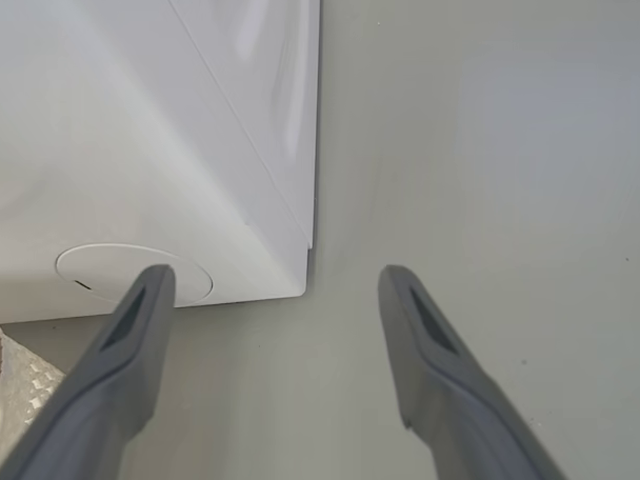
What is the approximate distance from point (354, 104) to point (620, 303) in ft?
0.852

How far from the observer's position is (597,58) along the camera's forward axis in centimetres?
42.0

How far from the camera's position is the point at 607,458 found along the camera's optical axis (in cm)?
30.4

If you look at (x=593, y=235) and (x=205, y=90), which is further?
(x=593, y=235)

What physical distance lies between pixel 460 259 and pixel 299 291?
0.115m

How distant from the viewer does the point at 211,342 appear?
404 mm

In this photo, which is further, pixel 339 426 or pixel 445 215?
pixel 445 215

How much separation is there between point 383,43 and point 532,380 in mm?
329

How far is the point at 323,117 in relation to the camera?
18.88 inches

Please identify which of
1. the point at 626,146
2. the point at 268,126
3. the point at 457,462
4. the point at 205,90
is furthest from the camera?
the point at 626,146

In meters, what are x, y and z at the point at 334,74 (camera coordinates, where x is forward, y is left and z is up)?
(0.501, -0.015, 0.163)

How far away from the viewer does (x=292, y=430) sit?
357mm

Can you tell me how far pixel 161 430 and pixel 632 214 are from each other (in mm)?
358

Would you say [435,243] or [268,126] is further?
[435,243]

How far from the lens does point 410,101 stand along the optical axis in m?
0.457

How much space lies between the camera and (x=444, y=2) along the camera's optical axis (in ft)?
1.642

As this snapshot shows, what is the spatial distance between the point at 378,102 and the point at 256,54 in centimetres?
17.3

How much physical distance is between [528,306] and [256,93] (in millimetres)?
220

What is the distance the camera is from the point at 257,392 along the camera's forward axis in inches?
14.79

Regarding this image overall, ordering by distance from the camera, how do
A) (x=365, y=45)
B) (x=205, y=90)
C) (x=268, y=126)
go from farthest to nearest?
(x=365, y=45) > (x=268, y=126) > (x=205, y=90)

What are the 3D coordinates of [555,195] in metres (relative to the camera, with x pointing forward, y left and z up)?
(0.379, -0.164, 0.032)

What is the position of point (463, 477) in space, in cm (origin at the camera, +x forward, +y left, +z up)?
(7.2, -1.9, -3.1)

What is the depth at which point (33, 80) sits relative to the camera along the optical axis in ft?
0.605
